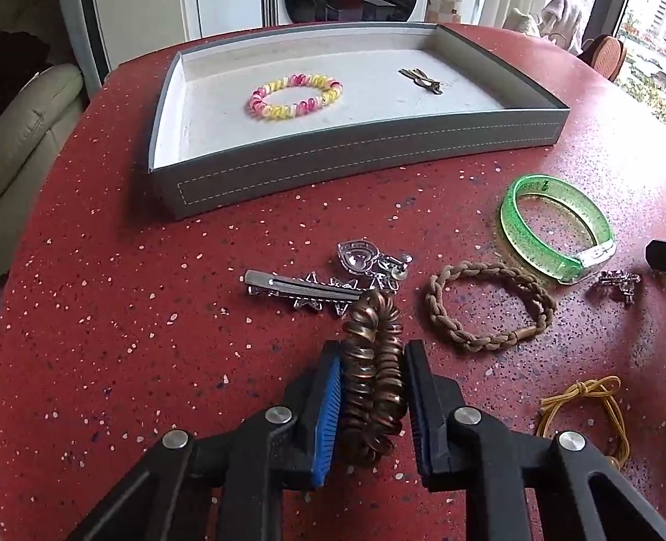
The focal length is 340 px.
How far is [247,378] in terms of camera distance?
0.421ft

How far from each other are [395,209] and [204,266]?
0.337ft

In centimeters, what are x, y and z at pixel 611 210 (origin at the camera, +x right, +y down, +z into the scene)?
(19.7, -4.2, 18.2)

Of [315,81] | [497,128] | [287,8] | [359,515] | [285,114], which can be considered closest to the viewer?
[359,515]

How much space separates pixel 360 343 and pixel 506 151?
191mm

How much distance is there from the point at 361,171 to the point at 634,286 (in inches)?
7.10

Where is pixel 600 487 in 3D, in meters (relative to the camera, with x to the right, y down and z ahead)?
(0.053, 0.046, 0.043)

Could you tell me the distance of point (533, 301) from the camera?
0.143 metres

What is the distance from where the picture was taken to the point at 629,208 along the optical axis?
18.4 cm

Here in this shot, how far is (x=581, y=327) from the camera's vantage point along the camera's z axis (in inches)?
5.27

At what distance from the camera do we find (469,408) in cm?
7.4

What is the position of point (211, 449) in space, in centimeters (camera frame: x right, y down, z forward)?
(-3.0, 4.2, 7.0)

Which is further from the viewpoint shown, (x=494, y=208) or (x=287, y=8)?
(x=287, y=8)

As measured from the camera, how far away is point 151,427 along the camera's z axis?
116 mm

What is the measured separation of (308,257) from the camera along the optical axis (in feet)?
0.528

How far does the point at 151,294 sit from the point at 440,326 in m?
0.135

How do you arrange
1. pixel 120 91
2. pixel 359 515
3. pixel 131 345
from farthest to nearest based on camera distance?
pixel 120 91 → pixel 131 345 → pixel 359 515

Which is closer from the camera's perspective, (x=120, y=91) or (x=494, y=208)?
(x=494, y=208)

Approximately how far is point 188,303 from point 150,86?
296 millimetres

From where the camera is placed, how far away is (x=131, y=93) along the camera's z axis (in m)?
0.294

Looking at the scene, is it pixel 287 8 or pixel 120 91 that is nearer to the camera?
pixel 120 91

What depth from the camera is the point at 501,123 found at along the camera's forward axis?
18.9cm

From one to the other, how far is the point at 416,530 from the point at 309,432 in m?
0.068
